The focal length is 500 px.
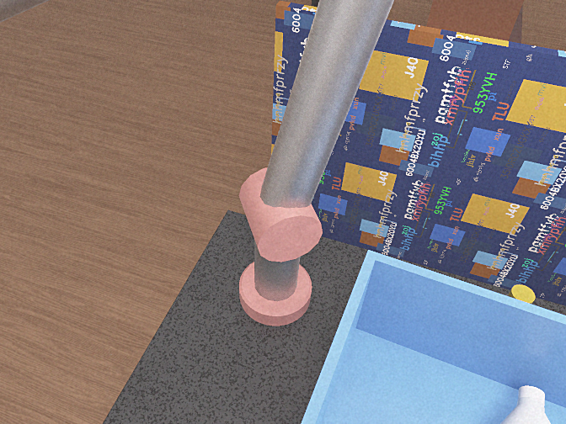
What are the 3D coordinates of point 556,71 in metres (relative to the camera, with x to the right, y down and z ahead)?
(0.445, -0.230, 0.830)

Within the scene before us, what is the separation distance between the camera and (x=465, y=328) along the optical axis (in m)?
0.66

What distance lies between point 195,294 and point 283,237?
24.2 centimetres

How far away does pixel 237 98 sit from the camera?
2671 mm

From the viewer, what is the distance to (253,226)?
2.058 ft

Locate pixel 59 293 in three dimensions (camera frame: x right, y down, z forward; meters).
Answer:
(-0.809, 0.294, 1.785)

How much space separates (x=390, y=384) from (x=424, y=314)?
0.11m

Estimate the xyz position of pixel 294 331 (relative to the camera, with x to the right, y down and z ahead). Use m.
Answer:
(0.017, 0.179, 0.753)

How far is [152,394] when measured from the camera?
67.5 cm

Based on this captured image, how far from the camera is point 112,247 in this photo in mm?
1939

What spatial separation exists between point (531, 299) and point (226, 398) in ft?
1.41

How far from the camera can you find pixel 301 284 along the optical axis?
76.9 centimetres

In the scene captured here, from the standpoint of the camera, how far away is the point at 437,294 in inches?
25.02

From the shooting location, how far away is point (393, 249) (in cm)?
124.5

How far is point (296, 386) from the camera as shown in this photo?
2.276 feet

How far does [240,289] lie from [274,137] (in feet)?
1.52
